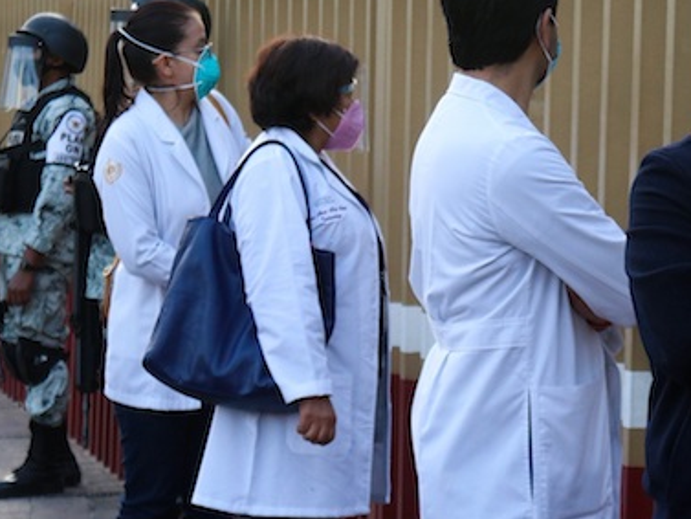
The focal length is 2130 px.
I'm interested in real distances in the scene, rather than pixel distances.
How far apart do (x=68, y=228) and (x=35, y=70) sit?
729 mm

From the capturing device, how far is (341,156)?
6.50m

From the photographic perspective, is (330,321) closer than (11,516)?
Yes

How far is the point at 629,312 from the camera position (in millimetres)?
3682

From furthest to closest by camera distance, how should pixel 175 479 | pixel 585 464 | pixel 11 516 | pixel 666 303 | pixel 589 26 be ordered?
1. pixel 11 516
2. pixel 175 479
3. pixel 589 26
4. pixel 585 464
5. pixel 666 303

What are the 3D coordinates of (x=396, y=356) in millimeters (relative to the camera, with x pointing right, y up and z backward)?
(142, -269, -5897)

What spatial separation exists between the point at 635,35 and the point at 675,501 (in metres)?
1.45

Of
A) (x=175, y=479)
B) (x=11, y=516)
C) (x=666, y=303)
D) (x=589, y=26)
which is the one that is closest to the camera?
(x=666, y=303)

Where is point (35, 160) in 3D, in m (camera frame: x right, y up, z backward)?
(-1.27, 0.40, -8.74)

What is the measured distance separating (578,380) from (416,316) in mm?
1969

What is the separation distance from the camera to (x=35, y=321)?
29.3ft

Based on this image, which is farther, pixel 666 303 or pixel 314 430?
pixel 314 430

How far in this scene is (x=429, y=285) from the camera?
3.87 m

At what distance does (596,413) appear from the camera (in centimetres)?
377

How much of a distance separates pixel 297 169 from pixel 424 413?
41.7 inches

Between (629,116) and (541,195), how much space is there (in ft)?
2.76

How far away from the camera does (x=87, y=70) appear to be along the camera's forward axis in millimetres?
10217

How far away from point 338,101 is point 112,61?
1890 millimetres

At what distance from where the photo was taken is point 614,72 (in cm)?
447

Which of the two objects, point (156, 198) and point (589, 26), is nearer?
point (589, 26)

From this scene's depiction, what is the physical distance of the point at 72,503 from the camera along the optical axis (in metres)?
8.95

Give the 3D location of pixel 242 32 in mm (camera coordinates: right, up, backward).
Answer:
(-360, 797, -7499)

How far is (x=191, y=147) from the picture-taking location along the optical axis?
637 centimetres
